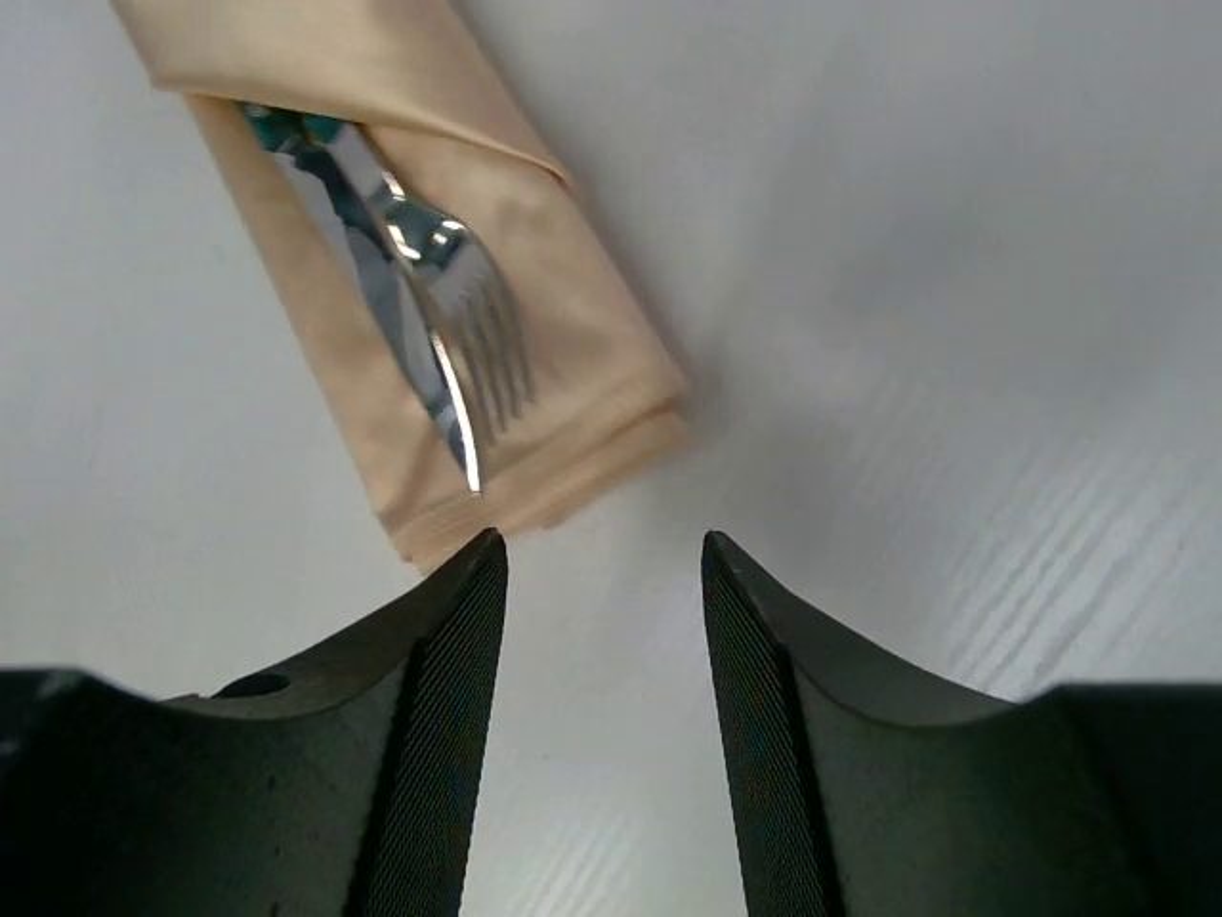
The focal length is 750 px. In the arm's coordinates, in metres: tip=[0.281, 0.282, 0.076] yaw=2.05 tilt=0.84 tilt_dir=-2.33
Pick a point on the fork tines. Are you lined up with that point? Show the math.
Fork tines: pixel (493, 354)
Spot straight below the gripper: (680, 504)
Error right in the image ~ -0.049 m
Error up in the image ~ 0.040 m
Image right, in the arm's axes = (cos(yaw), sin(yaw)) = (cos(2.05), sin(2.05)) = (-0.461, 0.887)
Image up, in the arm's axes = (-sin(yaw), cos(yaw)) = (-0.887, -0.461)
Move = error right * image right + error up * image up = -0.049 * (-0.461, 0.887) + 0.040 * (-0.887, -0.461) = (-0.013, -0.062) m
New position = tip + move = (0.281, 0.282) + (-0.013, -0.062) = (0.268, 0.220) m
Length of the move = sqrt((-0.013)**2 + (-0.062)**2) = 0.063 m
Lined up (within 0.02 m)? 0.063 >= 0.02, so no
